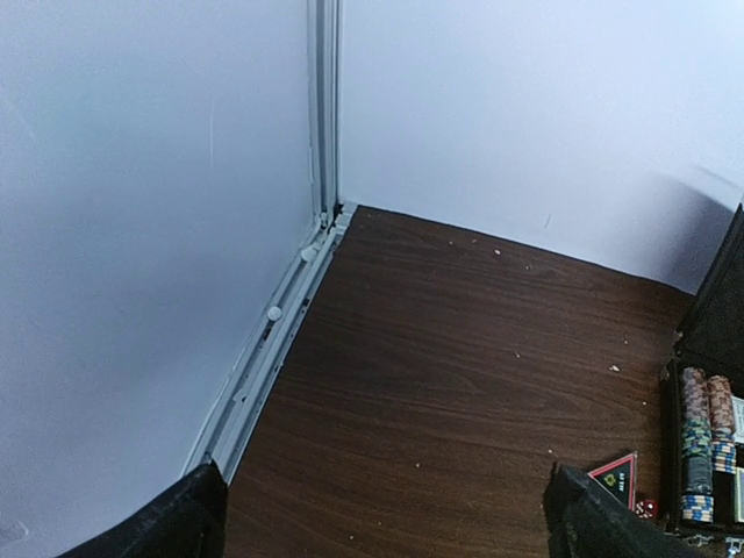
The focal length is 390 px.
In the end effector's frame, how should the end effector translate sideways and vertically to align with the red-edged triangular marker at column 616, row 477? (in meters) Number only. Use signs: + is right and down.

[0.23, 0.21]

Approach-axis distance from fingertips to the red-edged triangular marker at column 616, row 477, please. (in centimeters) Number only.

14

